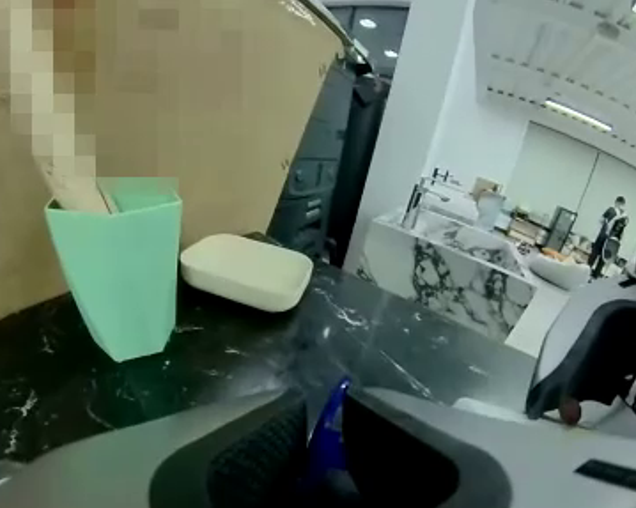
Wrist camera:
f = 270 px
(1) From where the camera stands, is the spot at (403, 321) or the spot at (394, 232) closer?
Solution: spot at (403, 321)
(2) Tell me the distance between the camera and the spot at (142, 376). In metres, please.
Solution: 0.131
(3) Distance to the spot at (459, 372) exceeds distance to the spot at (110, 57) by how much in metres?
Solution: 0.069
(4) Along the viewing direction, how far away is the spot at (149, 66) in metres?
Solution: 0.136
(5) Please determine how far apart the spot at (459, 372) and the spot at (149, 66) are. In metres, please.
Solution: 0.310
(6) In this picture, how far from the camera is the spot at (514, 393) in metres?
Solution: 0.168
